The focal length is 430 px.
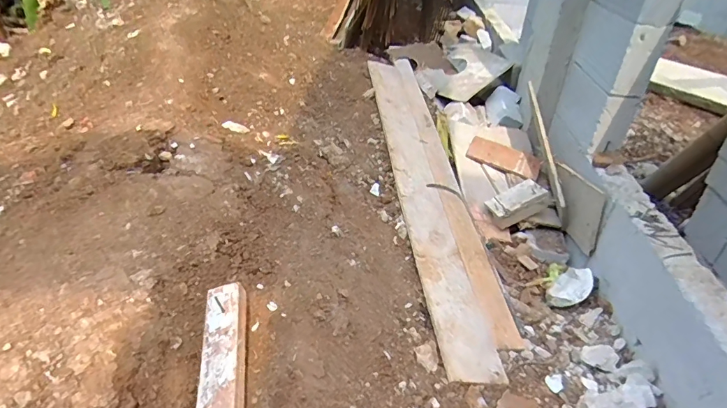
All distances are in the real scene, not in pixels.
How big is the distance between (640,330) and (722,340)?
0.262 m

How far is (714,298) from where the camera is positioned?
2.985ft

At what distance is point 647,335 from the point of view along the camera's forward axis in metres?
1.045

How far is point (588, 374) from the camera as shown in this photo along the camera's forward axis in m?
1.036

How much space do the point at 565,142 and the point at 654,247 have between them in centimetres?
66.6

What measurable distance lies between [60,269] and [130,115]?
24.24 inches

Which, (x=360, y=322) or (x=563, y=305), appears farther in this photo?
(x=563, y=305)

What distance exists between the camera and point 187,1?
1.716 meters

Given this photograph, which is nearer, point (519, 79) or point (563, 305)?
point (563, 305)

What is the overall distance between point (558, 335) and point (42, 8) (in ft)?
8.785

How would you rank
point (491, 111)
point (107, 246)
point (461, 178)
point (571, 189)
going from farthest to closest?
1. point (491, 111)
2. point (461, 178)
3. point (571, 189)
4. point (107, 246)

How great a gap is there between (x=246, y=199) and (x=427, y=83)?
1.334 metres

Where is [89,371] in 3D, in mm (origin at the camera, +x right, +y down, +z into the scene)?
(-381, 233, 593)

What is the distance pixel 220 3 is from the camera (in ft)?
5.857

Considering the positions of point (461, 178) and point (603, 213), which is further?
point (461, 178)

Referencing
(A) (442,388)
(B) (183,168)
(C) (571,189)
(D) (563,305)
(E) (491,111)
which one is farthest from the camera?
(E) (491,111)

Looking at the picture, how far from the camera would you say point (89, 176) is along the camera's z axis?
98.2cm

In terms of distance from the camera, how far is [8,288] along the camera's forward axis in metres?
0.739

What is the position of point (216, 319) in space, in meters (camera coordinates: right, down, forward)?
(-0.235, 0.185, 0.680)

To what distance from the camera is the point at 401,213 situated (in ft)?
4.470

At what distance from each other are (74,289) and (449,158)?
4.238 ft

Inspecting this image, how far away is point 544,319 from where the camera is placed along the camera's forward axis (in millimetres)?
1170

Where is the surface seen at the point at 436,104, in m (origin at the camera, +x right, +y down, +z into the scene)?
(0.346, -0.467, 2.012)
